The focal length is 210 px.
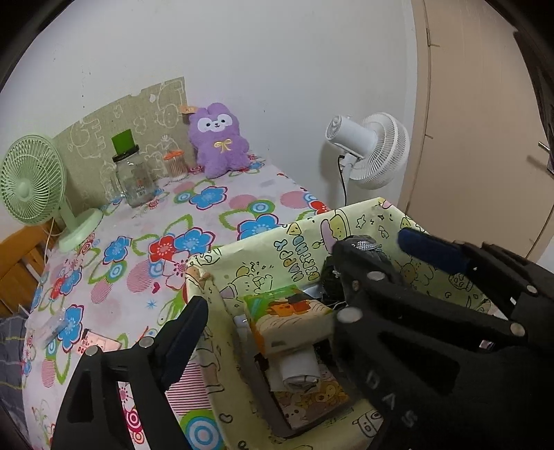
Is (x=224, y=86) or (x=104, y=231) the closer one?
(x=104, y=231)

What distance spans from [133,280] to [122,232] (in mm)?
170

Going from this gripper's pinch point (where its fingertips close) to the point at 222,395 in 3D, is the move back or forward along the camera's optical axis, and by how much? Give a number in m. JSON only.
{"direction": "back", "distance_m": 0.048}

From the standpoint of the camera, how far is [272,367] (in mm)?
136

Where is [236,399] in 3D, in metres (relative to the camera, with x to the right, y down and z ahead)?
(-0.023, 0.083, 0.088)

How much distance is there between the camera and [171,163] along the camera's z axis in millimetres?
476

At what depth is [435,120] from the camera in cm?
69.9

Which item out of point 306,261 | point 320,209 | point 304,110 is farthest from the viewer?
point 304,110

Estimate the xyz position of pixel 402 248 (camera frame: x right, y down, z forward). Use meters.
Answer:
(0.088, 0.004, 0.136)

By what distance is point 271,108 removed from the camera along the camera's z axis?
0.584 metres

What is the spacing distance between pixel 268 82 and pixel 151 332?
2.265ft

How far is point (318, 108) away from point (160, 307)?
2.482 feet

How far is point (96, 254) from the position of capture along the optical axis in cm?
32.1

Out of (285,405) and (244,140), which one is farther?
(244,140)

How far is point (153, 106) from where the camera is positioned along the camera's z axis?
41.9 centimetres

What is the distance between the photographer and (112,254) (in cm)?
31.7

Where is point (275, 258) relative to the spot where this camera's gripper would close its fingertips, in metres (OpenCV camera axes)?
(-0.003, -0.021, 0.048)

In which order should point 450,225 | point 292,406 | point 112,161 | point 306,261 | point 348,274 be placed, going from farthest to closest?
1. point 450,225
2. point 112,161
3. point 306,261
4. point 292,406
5. point 348,274

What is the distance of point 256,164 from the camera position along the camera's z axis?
1.730 ft

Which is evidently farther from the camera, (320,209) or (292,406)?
(320,209)

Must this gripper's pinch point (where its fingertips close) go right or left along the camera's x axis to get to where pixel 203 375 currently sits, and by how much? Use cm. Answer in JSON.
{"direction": "left", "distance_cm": 3.9}

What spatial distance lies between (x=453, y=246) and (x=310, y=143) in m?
0.731

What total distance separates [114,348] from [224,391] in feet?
0.684

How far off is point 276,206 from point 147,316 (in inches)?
10.69

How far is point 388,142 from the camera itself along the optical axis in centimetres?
54.2

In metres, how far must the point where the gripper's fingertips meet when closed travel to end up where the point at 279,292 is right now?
0.056

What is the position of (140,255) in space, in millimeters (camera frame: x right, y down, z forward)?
(-236, 22, 307)
